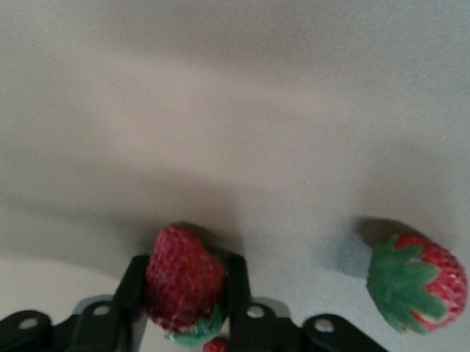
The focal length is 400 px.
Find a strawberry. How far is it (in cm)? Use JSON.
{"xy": [416, 282], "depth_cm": 12.4}
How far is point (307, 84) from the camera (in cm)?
11.5
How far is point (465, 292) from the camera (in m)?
0.125
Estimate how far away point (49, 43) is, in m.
0.113
